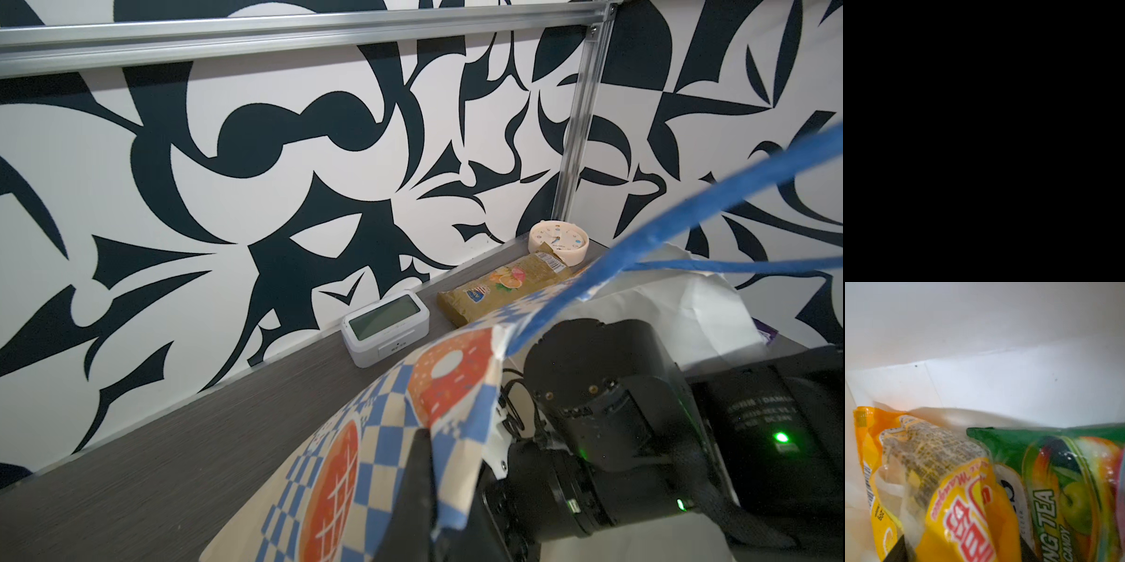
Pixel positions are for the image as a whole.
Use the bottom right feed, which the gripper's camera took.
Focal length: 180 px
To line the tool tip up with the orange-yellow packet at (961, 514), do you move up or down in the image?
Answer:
Up.
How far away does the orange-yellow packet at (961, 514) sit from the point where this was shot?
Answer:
Roughly 2.7 inches.
